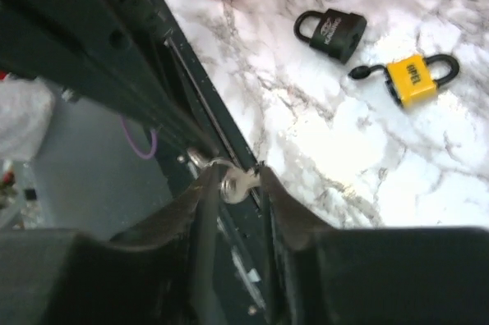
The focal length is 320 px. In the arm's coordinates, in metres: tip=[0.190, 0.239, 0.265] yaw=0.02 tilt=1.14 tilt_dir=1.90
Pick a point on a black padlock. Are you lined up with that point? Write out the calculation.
Black padlock: at (340, 29)
Going straight down, the gripper lands at: (370, 179)
Error right in the image: about -0.013 m
Error up in the image: about 0.169 m
Image right, in the arm's axes = (cos(yaw), sin(yaw)) = (cos(0.02), sin(0.02)) = (1.000, 0.020)
Image up, in the arm's axes = (-sin(yaw), cos(yaw)) = (-0.020, 1.000)
Move = error right * image right + error up * image up = -0.013 * (1.000, 0.020) + 0.169 * (-0.020, 1.000) = (-0.016, 0.169) m
Target = tip + move = (0.190, 0.239) + (-0.016, 0.169) = (0.174, 0.408) m
Length of the move = sqrt((-0.016)^2 + 0.169^2) = 0.170 m
Lined up (within 0.02 m)? 0.170 >= 0.02, so no
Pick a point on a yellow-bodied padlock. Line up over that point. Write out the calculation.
Yellow-bodied padlock: at (409, 82)
Going straight down, the gripper lands at: (370, 179)
Error right in the image: about 0.053 m
Error up in the image: about 0.095 m
Image right, in the arm's axes = (cos(yaw), sin(yaw)) = (cos(0.02), sin(0.02)) = (1.000, 0.020)
Image up, in the arm's axes = (-sin(yaw), cos(yaw)) = (-0.020, 1.000)
Move = error right * image right + error up * image up = 0.053 * (1.000, 0.020) + 0.095 * (-0.020, 1.000) = (0.051, 0.096) m
Target = tip + move = (0.190, 0.239) + (0.051, 0.096) = (0.241, 0.335) m
Length of the move = sqrt(0.051^2 + 0.096^2) = 0.109 m
Lined up to begin with (within 0.02 m)? 0.109 >= 0.02, so no
